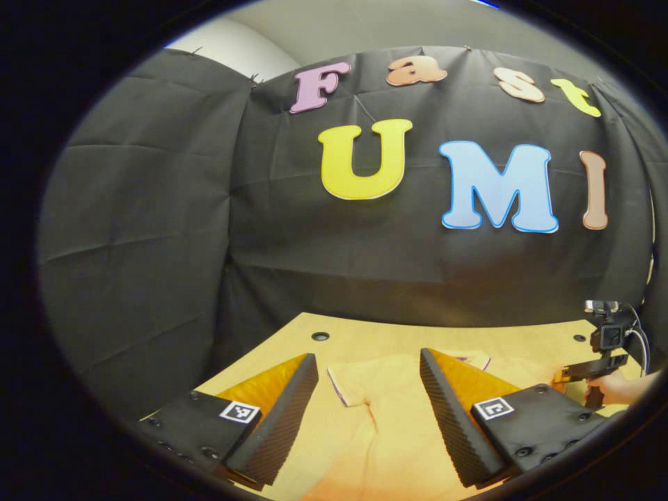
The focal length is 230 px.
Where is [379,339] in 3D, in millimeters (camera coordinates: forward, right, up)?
(653, 139, -325)

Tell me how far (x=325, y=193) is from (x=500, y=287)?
0.747 meters

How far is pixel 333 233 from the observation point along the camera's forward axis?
0.816m

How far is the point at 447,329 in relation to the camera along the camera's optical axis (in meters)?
0.654

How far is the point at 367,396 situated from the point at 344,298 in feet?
1.505

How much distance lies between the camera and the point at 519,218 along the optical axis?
0.530m

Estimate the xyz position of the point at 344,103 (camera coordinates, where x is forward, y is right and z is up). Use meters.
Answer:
(0.801, 0.016, 0.755)

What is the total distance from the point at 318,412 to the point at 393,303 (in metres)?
0.499

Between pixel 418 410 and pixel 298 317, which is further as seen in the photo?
pixel 298 317

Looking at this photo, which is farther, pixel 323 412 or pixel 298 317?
pixel 298 317

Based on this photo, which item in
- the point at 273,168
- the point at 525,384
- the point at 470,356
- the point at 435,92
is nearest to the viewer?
the point at 525,384

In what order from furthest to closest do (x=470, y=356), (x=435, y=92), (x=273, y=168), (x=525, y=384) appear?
(x=273, y=168) → (x=435, y=92) → (x=470, y=356) → (x=525, y=384)

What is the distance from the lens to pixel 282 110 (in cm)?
93.2

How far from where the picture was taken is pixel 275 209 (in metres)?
0.933

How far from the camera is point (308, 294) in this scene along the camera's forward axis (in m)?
0.878

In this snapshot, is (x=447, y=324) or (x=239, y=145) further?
(x=239, y=145)

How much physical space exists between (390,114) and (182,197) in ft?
3.254

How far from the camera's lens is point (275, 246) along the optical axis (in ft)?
3.073

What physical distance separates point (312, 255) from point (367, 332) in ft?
1.264

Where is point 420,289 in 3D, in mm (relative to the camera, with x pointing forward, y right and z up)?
(691, 287, -150)

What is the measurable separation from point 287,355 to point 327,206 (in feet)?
1.962

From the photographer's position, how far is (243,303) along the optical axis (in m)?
1.048

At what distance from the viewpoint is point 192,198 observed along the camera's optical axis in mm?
886
